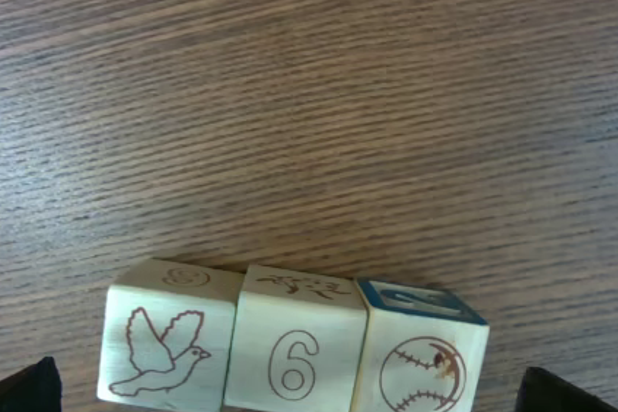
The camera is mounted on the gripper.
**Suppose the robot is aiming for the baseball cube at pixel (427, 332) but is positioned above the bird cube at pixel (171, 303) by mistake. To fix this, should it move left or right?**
right

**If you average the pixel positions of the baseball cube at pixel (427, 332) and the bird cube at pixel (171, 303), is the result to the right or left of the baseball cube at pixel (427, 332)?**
left

